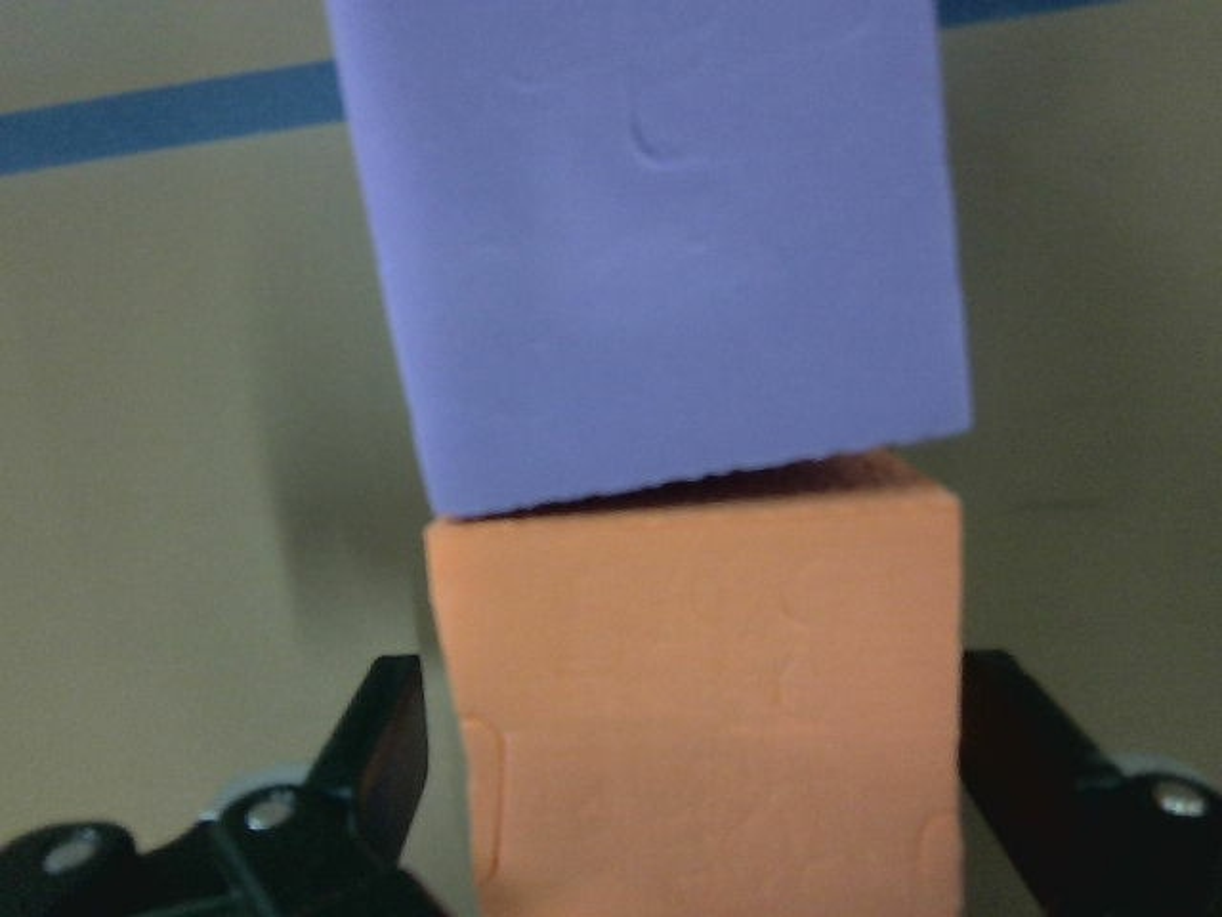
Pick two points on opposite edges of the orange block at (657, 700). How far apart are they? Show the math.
Actual size ≈ 5.7 cm
Opposite edges: (455, 700), (957, 700)
Apparent size = 957 − 455 = 502 px
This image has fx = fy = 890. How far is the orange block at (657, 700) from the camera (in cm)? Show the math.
Depth = focal length × actual size ÷ apparent size = 890 × 5.7 ÷ 502 = 10.1 cm
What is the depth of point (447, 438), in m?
0.095
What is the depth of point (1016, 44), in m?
0.144
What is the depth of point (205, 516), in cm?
16.5
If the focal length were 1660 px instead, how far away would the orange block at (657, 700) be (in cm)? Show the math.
Depth = focal length × actual size ÷ apparent size = 1660 × 5.7 ÷ 502 = 18.8 cm
